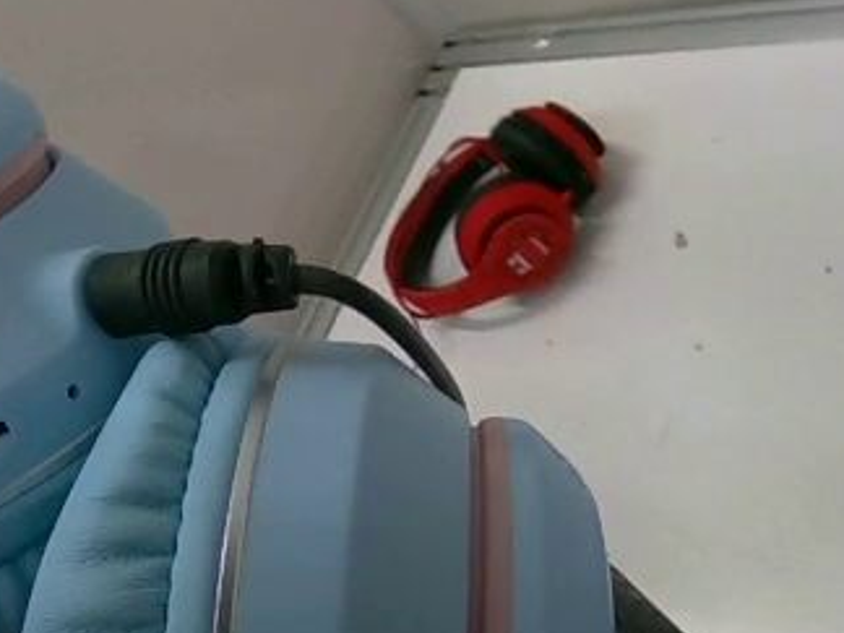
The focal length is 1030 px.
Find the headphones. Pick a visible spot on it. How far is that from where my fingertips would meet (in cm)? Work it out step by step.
Where the fingertips would meet: at (401, 566), depth ≈ 14.9 cm
Headphones: at (514, 183), depth ≈ 74.2 cm
Forward = object depth − fingertip depth = 74.2 − 14.9 = 59.3 cm
Right of the fingertips ≈ 5.8 cm
Down from the fingertips ≈ -20.2 cm
Straight-line distance = √(forward² + right² + down²) = √(59.3² + 5.8² + (-20.2)²) = 62.9 cm
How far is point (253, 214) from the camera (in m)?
0.96
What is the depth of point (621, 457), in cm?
68.1
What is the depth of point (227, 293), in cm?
10.5
